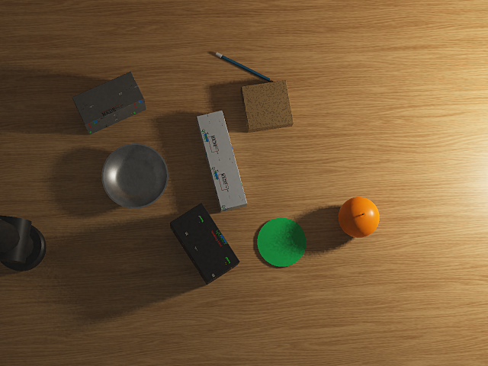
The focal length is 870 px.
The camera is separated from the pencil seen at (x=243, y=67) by 5.7 feet.
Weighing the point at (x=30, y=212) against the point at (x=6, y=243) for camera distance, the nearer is the point at (x=6, y=243).
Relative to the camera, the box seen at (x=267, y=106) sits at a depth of 5.6 feet.
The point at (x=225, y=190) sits 5.5 feet from the camera.
